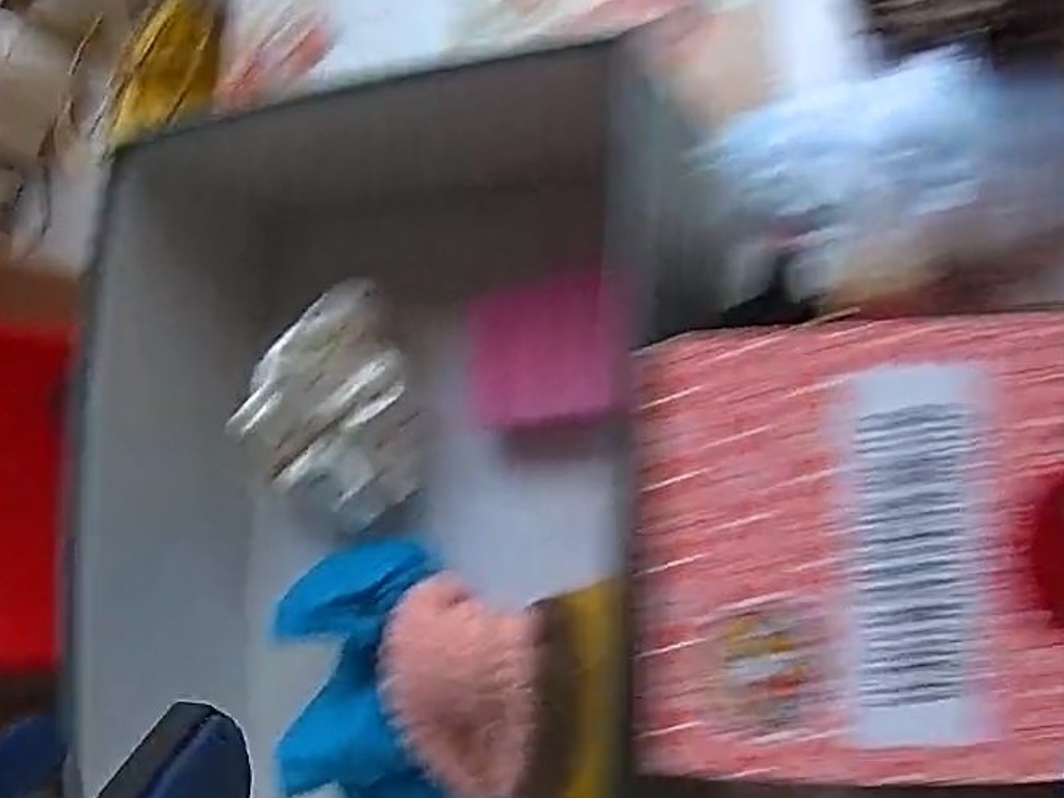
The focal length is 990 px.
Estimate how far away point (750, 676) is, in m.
0.163
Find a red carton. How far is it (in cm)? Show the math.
Position in the image: (843, 493)
Endpoints: (870, 322), (875, 784)
Span in the image = √((875 - 870)² + (784 - 322)²) = 462 px
Physical span ≈ 7.7 cm
Depth = focal length · physical span / span in the image = 990 · 7.7 / 462 = 16.5 cm
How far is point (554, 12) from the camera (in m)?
0.357
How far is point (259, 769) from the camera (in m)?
0.370
